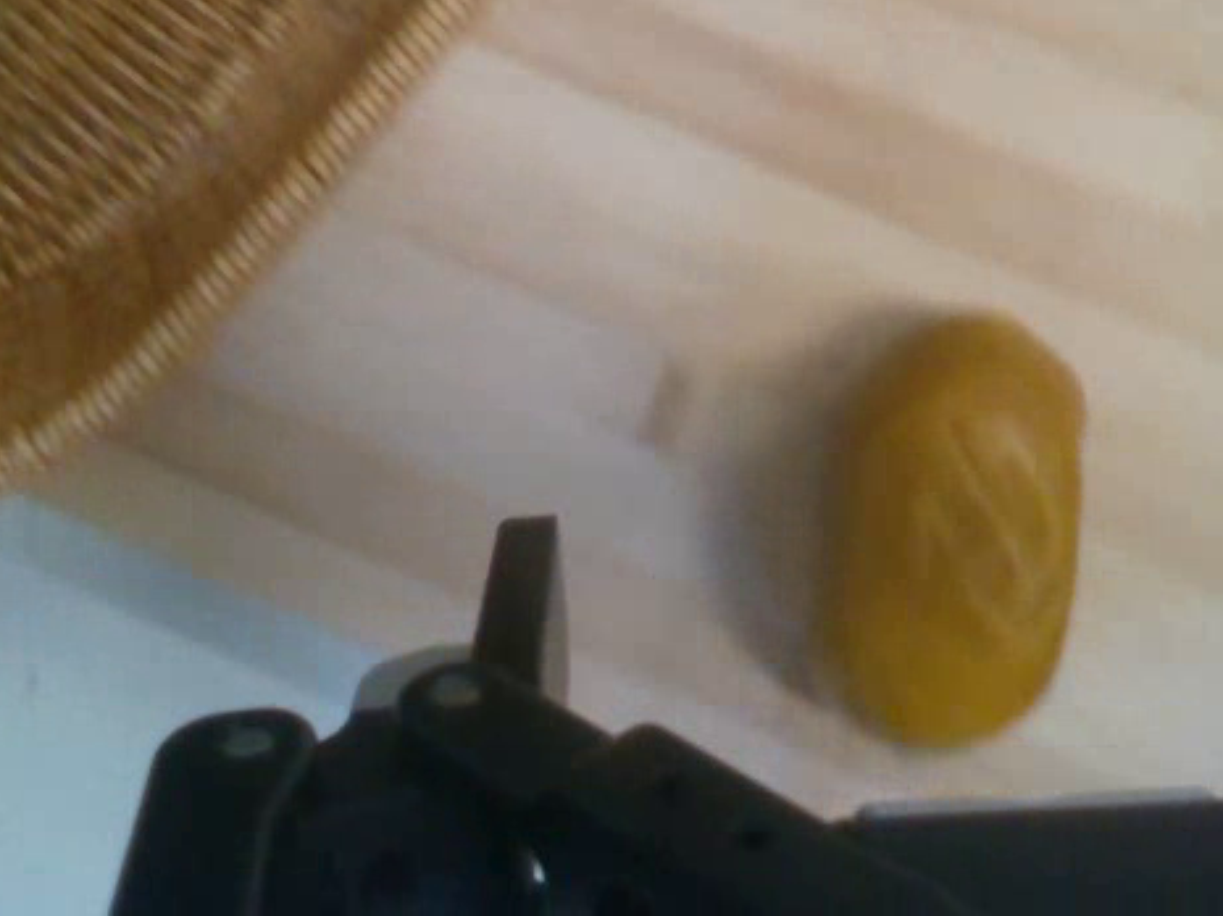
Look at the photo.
What would a ruler say the roll at x=961, y=530 is, lengthwise? Use inches. Leave out the unit.
Answer:
3.4
Is the roll at x=961, y=530 more than 4 in in width? (Y/N)
Answer:
N
